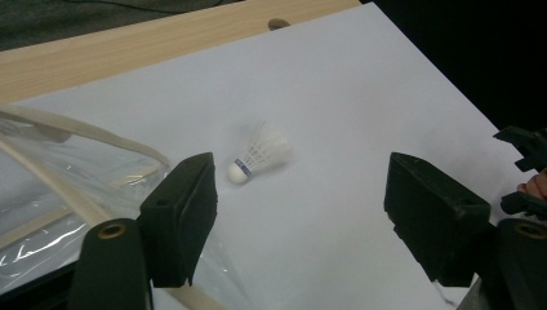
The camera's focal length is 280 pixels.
Find the distance between the point at (515, 186) and the camera.
A. 49.4 cm B. 29.3 cm C. 17.5 cm
A.
camera distance: the point at (248, 49) less than the point at (416, 291)?
A. Yes B. No
B.
What distance separates the point at (358, 51) from the camera?
A. 128.7 cm B. 53.0 cm C. 82.6 cm D. 34.0 cm
B.
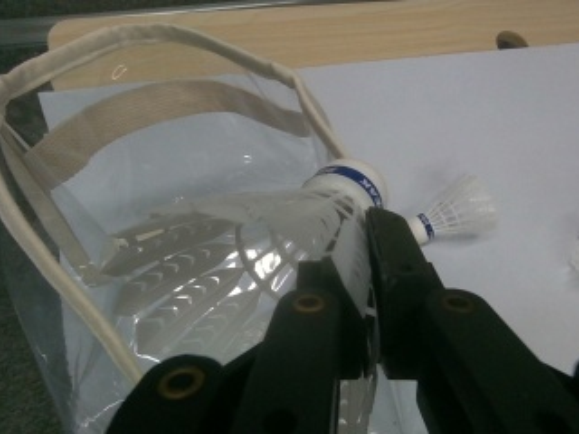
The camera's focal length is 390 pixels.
Find the distance between the point at (431, 24) and the camera.
A. 93.9 cm B. 48.6 cm C. 13.0 cm D. 25.2 cm
B.
camera distance: the point at (471, 203) less than the point at (400, 349)?
A. Yes B. No
B.
What distance separates the point at (73, 33) from the camera?
A. 160.1 cm B. 81.7 cm C. 41.7 cm D. 21.3 cm
C.
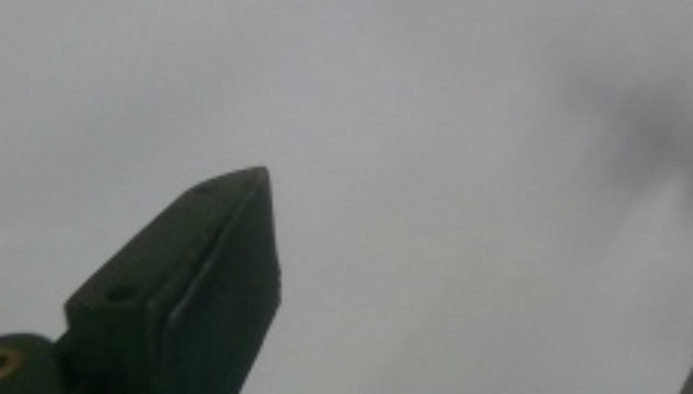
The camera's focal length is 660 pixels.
Find the distance between the point at (452, 189) and the camera.
A. 153.8 cm B. 36.7 cm C. 17.9 cm D. 75.1 cm
B.
camera distance: the point at (134, 374) less than the point at (107, 59)?
A. Yes B. No
A.
What distance separates the point at (240, 328) from the camera?
A. 13.5 cm B. 8.3 cm
B.
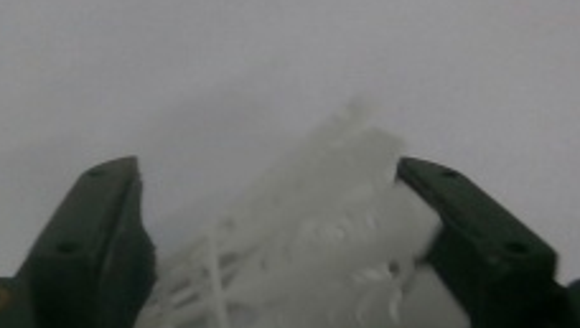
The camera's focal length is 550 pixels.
Find the distance between the point at (573, 326) and the camera.
A. 13.1 cm B. 24.4 cm C. 45.6 cm D. 7.0 cm
D.
camera distance: the point at (1, 39) less than the point at (438, 102)?
A. No B. Yes
B.
What distance separates the point at (207, 138) from the camera?
A. 13.6 cm B. 8.0 cm
A.
